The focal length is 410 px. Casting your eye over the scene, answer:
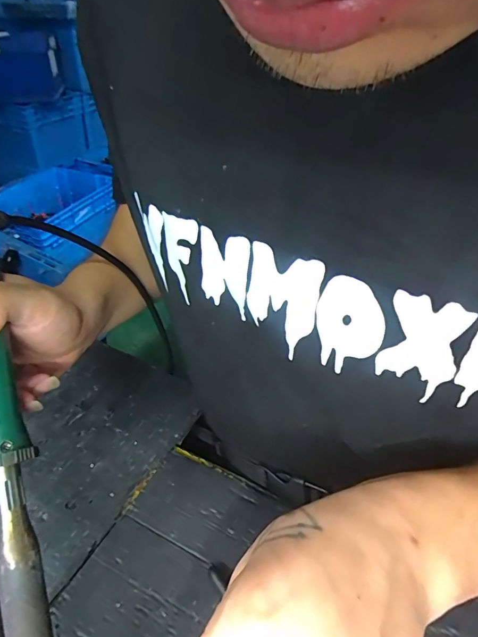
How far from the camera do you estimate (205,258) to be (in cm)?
23.8

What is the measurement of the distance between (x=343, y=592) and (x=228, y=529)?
0.161 m

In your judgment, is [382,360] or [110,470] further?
[110,470]

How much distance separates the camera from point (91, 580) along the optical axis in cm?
26.7

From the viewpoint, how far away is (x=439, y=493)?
0.642ft

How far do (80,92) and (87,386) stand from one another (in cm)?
202.5

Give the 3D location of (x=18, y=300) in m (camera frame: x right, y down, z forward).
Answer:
(-0.117, -0.010, 0.211)

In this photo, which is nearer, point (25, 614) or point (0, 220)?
point (25, 614)

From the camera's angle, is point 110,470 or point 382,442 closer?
point 382,442

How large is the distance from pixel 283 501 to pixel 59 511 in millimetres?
170

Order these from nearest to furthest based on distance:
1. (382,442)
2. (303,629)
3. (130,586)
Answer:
(303,629)
(382,442)
(130,586)

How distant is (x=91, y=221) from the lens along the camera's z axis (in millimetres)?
1836

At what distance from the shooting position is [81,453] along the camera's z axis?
341 millimetres

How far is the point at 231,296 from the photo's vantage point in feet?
0.814

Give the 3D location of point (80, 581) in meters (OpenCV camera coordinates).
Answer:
(-0.106, 0.176, 0.265)

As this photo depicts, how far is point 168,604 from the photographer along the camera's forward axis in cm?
25.9

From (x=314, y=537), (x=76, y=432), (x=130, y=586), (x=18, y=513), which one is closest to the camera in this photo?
(x=314, y=537)

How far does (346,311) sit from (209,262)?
8.5cm

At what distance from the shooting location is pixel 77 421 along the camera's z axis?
1.198ft

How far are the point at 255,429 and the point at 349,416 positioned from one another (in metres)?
0.088

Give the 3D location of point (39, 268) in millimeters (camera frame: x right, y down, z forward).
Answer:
(-401, -101, 803)

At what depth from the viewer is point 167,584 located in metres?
0.267
